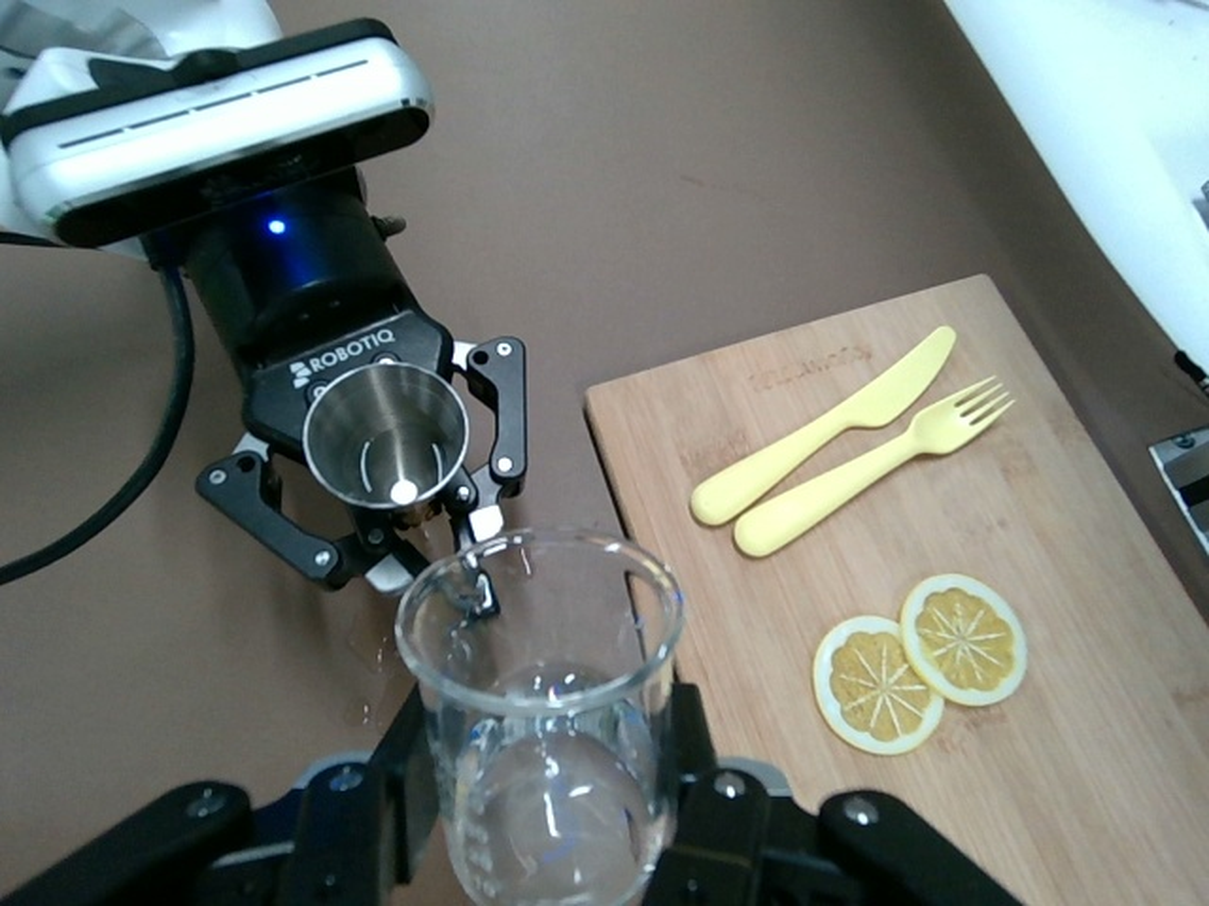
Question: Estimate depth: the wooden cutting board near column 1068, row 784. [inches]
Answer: Its depth is about 12.1 inches.

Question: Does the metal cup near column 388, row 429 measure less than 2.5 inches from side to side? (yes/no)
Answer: yes

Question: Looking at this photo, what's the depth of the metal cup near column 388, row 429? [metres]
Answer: Somewhere near 0.233 metres.

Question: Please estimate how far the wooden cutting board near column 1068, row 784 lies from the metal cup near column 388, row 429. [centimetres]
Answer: Approximately 31.4 centimetres.

